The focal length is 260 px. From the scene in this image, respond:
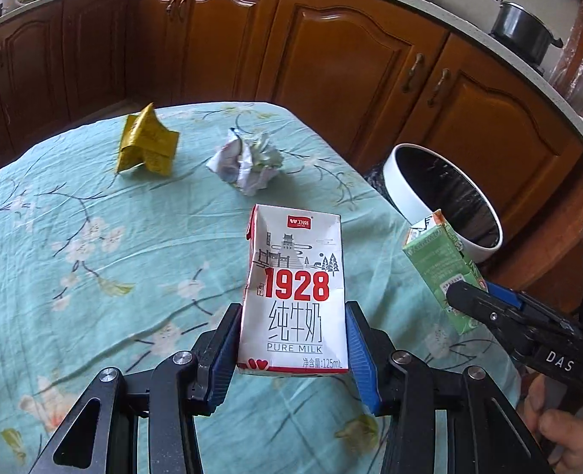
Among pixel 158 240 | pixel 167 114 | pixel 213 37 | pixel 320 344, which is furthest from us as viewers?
pixel 213 37

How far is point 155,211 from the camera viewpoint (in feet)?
0.655

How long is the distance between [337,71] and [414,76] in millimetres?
202

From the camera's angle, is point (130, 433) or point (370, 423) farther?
point (370, 423)

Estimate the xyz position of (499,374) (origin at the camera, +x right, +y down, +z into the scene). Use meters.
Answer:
(0.207, 0.136, 0.173)

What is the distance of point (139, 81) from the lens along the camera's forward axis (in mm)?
976

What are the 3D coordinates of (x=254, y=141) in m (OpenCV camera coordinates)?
(-0.032, -0.082, 0.215)

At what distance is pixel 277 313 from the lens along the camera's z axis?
0.109 meters

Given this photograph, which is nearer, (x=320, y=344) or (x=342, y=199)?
(x=320, y=344)

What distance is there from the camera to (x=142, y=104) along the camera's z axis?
3.521 ft

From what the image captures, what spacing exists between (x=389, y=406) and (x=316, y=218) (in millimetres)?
100

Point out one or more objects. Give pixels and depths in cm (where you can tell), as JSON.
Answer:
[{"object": "white carton", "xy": [294, 290], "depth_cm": 11.7}, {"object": "dark lidded pot", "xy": [521, 30]}, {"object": "worktop", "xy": [90, 239], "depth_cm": 16.6}]

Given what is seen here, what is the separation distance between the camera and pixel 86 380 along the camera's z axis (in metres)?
0.105

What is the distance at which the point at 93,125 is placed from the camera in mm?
258

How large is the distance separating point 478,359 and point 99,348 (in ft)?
1.009

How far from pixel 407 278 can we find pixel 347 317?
13.7 centimetres

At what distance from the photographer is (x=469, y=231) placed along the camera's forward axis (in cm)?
35.7

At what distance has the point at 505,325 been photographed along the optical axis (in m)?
0.109
